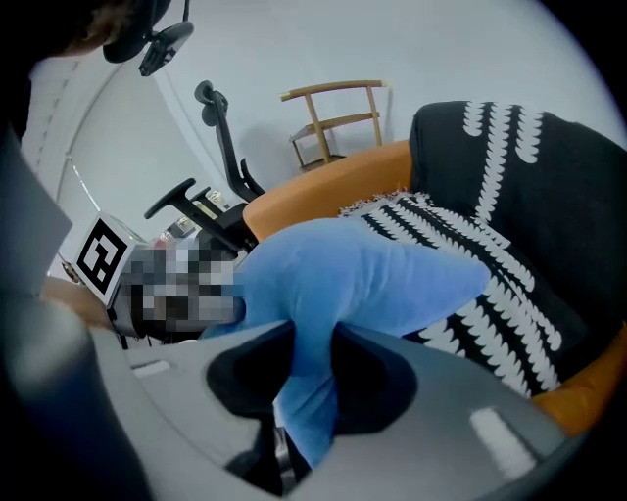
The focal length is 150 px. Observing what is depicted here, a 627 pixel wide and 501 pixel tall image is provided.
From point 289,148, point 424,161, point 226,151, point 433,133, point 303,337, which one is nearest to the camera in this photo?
point 303,337

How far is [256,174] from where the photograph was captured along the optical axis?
104.0cm

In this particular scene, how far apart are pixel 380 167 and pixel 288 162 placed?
0.88 meters

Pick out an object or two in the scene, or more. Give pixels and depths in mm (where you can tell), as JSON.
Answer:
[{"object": "office chair", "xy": [229, 227]}, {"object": "black-and-white patterned pillow", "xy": [509, 294]}, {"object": "wooden chair", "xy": [338, 122], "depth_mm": 416}]

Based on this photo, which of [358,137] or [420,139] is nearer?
[420,139]

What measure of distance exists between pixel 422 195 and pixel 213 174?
133.0 centimetres

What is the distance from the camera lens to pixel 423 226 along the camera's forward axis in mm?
308

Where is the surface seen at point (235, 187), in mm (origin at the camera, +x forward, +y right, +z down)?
(585, -349, -286)

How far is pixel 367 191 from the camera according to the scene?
15.98 inches

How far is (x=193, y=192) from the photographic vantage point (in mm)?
1050

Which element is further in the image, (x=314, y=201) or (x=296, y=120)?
(x=296, y=120)

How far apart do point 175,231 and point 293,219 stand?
71.34 inches

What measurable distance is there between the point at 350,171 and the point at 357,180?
0.105ft

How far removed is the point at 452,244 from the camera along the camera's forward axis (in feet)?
0.78

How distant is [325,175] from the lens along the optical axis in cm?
37.4

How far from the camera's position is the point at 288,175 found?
1093 mm

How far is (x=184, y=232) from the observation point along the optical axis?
1413 millimetres

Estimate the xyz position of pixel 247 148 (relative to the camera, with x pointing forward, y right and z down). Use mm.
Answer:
(909, -492, -760)
